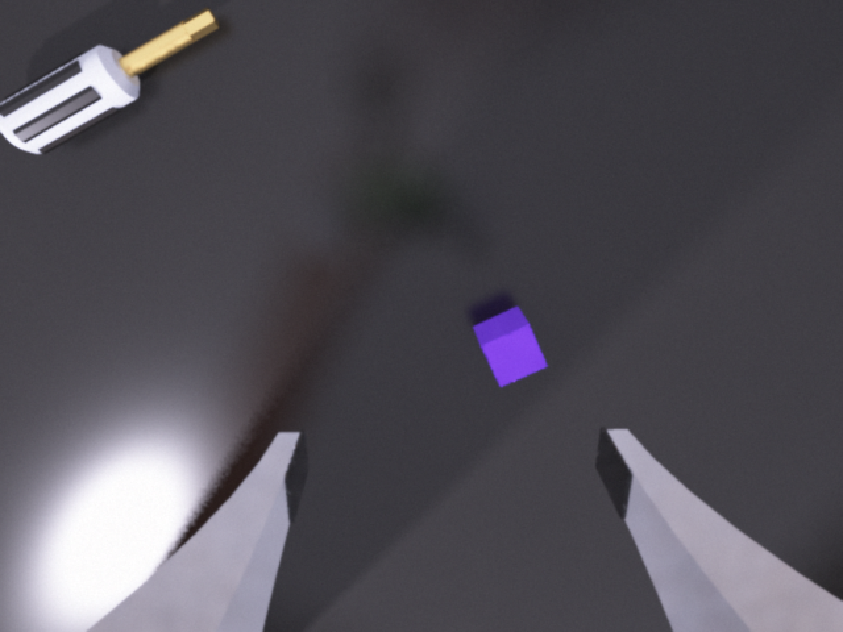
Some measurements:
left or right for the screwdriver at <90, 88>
left
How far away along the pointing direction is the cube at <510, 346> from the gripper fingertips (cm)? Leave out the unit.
8.1
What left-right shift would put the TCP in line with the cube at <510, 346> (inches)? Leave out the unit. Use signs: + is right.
+1.1
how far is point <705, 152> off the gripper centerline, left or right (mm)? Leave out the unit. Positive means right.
+108
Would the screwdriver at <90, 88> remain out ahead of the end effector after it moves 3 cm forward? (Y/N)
Y
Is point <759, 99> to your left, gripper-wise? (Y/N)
N
